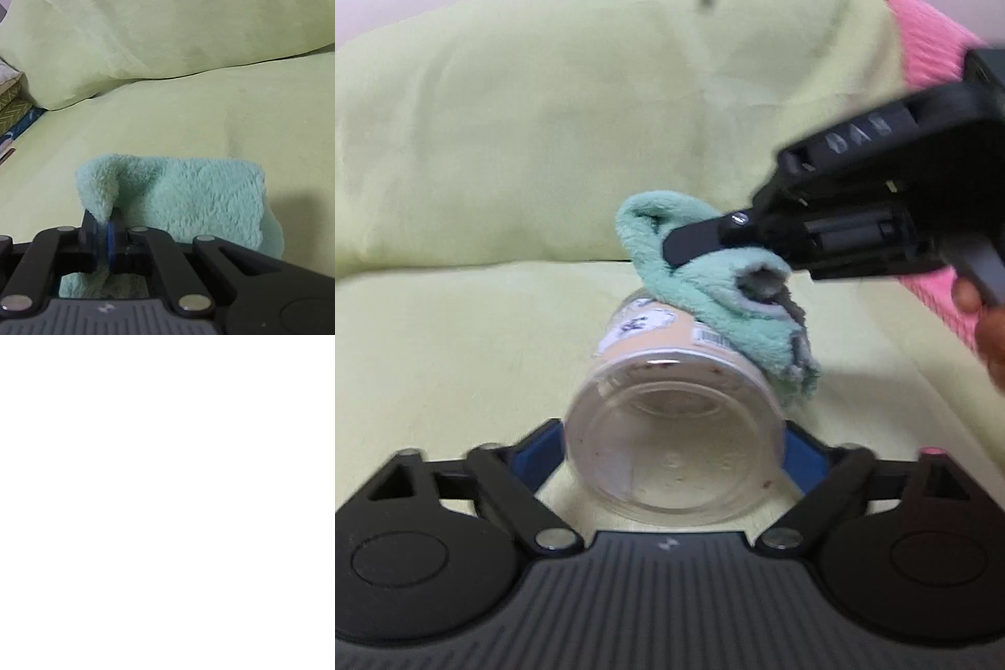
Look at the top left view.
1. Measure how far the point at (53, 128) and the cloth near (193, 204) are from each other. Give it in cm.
about 87.4 centimetres
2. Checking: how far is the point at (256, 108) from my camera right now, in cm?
about 34.1 centimetres
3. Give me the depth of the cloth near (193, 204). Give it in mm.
about 137 millimetres
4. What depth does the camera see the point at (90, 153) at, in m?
about 0.555 metres
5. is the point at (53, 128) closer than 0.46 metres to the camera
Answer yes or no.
no
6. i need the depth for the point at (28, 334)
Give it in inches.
about 1.8 inches
